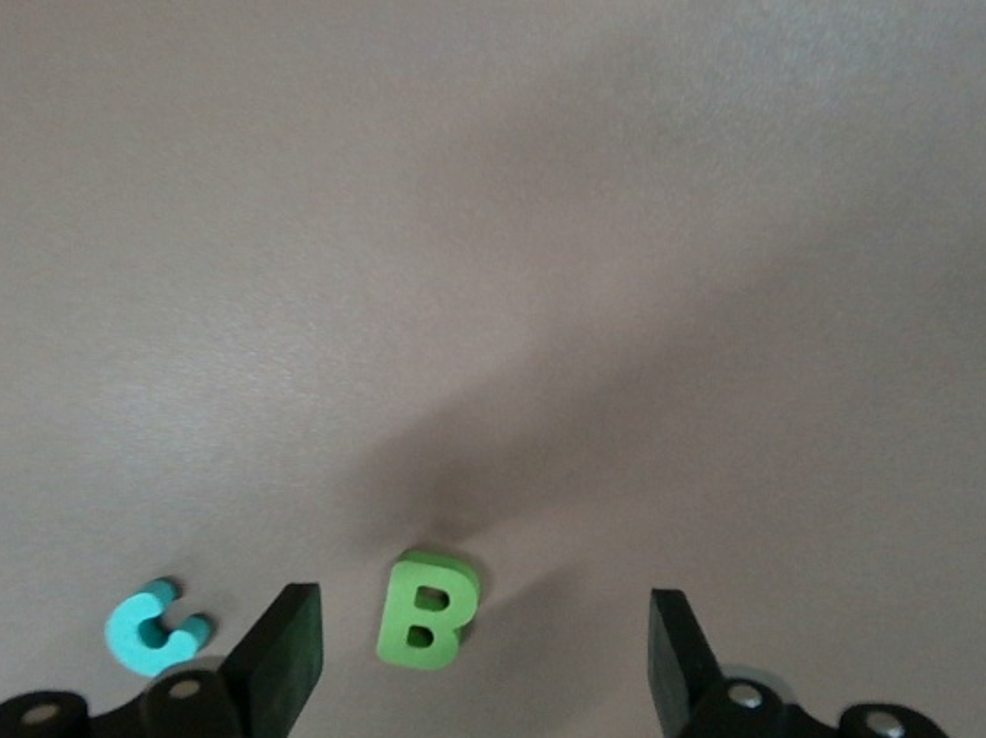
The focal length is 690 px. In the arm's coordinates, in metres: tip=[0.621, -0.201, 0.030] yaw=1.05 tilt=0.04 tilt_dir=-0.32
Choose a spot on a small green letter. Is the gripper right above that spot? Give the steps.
Small green letter: pixel (434, 590)
Going straight down, the gripper lands at: (490, 575)
Error right in the picture ≈ -0.016 m
Error up in the picture ≈ -0.004 m
Picture right, in the arm's axes = (cos(yaw), sin(yaw)) = (cos(1.05), sin(1.05)) = (0.498, 0.867)
Picture up, in the arm's axes = (-sin(yaw), cos(yaw)) = (-0.867, 0.498)
Move = error right × picture right + error up × picture up = -0.016 × (0.498, 0.867) + (-0.004) × (-0.867, 0.498) = (-0.004, -0.016) m
Goal = tip + move = (0.621, -0.201) + (-0.004, -0.016) = (0.617, -0.217) m
Distance to move = √((-0.004)² + (-0.016)²) = 0.016 m
Lined up (within 0.02 m)? 0.016 < 0.02, so yes
